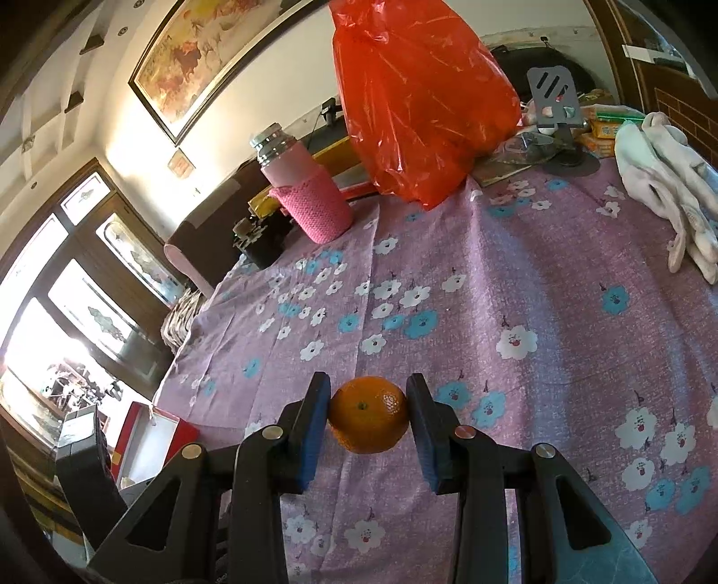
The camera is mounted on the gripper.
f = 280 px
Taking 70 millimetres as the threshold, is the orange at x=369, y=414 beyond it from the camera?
Yes.
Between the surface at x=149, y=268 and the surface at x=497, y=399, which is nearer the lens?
surface at x=497, y=399
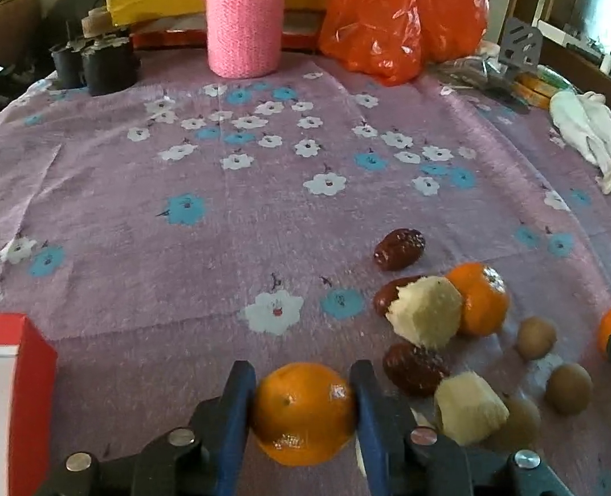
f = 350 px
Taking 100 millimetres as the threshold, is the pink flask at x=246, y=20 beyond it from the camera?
Yes.
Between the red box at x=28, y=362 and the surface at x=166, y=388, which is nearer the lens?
red box at x=28, y=362
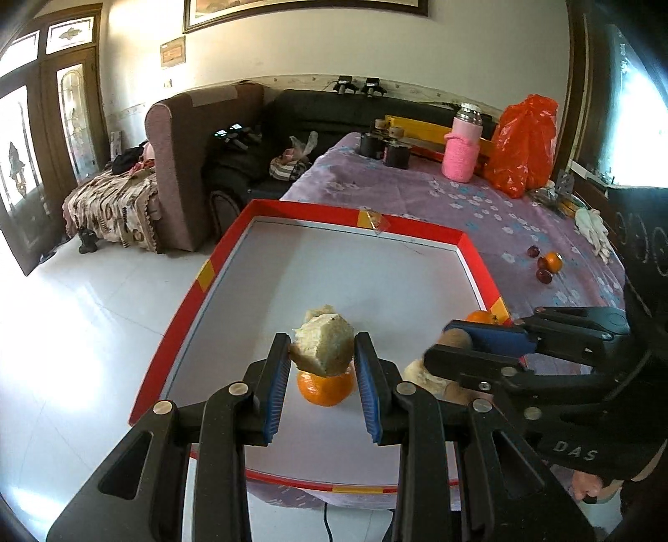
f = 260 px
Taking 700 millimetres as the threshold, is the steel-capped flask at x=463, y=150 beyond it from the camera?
No.
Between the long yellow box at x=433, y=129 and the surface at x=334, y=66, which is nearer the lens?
long yellow box at x=433, y=129
